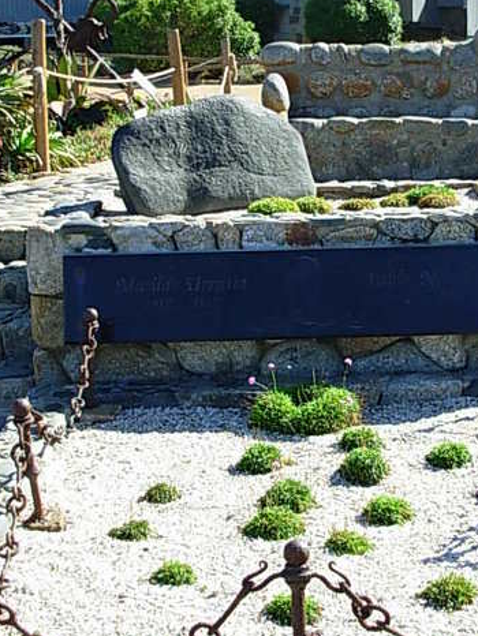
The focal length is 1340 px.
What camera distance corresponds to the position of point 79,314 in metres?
7.06

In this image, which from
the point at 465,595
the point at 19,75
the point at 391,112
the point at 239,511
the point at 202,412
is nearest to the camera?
the point at 465,595

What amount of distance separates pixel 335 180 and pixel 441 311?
4519mm

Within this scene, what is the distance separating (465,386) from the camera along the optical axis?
7.01 meters

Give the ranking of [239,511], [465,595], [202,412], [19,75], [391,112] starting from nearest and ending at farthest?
[465,595] < [239,511] < [202,412] < [391,112] < [19,75]

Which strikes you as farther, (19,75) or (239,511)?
(19,75)

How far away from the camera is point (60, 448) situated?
20.8 ft

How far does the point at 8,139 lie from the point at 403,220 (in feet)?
20.9

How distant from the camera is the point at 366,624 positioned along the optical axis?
154 inches

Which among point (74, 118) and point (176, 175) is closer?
point (176, 175)

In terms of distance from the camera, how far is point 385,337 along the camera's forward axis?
725 cm

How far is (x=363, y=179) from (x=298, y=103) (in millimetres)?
951

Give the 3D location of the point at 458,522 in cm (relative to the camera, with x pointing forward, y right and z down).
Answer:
(533, 87, 81)

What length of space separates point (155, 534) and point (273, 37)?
90.1ft

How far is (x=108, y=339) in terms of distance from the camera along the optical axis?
7042 millimetres

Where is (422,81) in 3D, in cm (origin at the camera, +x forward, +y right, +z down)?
(1176, 163, -210)

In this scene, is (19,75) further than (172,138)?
Yes

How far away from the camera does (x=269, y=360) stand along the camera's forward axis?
23.7 ft

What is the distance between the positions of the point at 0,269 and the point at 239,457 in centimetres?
325

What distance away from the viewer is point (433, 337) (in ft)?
23.7

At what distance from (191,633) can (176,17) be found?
23.4 m

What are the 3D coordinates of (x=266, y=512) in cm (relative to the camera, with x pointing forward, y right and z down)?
(532, 11, 77)

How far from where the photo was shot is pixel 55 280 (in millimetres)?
7244
